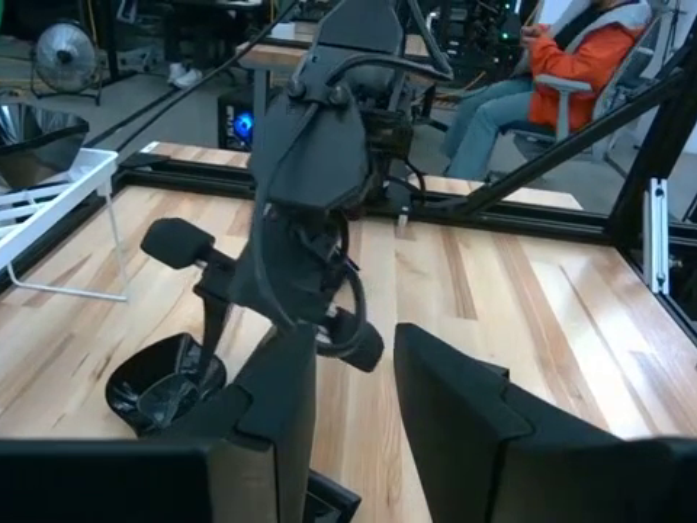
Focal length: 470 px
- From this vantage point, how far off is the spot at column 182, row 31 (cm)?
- 370.1 cm
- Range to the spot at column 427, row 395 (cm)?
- 8.4 cm
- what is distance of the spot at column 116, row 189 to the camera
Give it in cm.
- 67.3 cm
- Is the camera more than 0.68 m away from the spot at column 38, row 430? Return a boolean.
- False
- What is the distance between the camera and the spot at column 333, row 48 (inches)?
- 11.0 in
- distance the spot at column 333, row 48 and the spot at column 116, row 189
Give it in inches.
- 20.3 in
